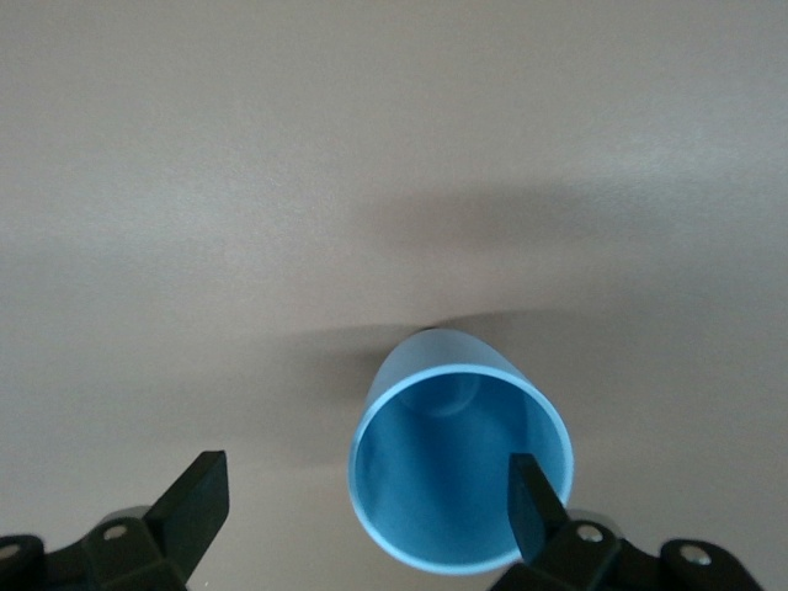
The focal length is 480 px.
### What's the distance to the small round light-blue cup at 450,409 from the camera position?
26.1 cm

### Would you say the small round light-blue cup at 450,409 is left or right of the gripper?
Right

